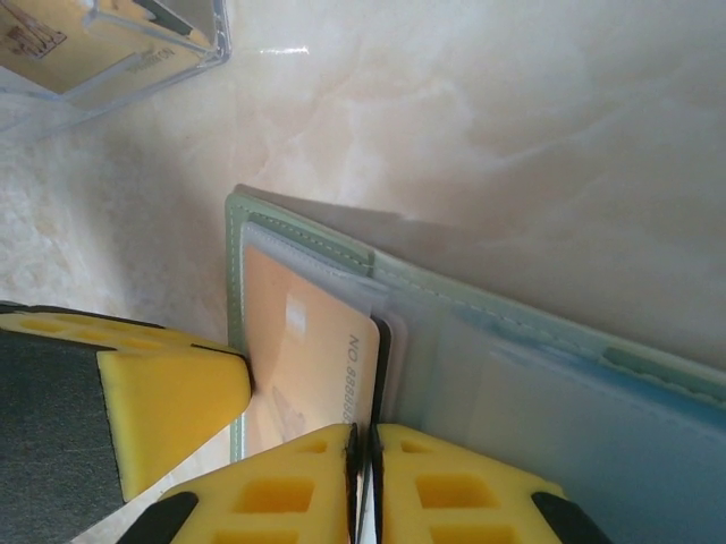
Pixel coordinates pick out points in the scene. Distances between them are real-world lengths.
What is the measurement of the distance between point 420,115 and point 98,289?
0.201 m

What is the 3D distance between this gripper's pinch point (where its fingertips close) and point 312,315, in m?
0.031

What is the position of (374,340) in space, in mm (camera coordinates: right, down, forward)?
(2, 13, 91)

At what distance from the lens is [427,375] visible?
8.8cm

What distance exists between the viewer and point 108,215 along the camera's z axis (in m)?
0.190

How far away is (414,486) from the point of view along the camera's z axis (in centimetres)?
6.5

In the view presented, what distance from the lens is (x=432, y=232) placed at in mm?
88

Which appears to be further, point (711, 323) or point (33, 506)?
point (33, 506)

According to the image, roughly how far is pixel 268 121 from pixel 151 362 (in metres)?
0.065

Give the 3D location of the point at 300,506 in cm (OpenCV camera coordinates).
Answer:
(-1.0, 3.6, 7.0)

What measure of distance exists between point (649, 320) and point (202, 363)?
3.97 inches

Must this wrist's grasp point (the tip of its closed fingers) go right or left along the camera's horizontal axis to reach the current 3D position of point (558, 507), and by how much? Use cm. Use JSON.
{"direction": "right", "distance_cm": 2.6}

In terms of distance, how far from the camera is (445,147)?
0.269 ft

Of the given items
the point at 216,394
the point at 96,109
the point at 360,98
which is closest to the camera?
the point at 360,98

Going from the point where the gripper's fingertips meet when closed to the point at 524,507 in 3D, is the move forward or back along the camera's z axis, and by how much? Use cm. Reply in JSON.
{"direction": "back", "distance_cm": 3.4}

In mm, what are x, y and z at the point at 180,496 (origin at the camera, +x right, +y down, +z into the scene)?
(-26, 31, 63)

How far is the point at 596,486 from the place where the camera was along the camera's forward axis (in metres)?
0.070

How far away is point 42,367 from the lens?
0.096 m

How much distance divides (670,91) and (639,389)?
42mm

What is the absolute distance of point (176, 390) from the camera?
0.361ft

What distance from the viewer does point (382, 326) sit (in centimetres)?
9.1

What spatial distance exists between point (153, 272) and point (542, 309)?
5.87 inches

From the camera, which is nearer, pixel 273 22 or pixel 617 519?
pixel 617 519

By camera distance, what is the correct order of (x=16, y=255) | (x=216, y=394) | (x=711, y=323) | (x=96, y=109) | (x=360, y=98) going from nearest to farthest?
(x=711, y=323)
(x=360, y=98)
(x=216, y=394)
(x=96, y=109)
(x=16, y=255)

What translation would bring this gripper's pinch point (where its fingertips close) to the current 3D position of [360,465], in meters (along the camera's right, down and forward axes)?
(-0.001, 0.006, 0.003)

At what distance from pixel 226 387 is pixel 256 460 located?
0.184 ft
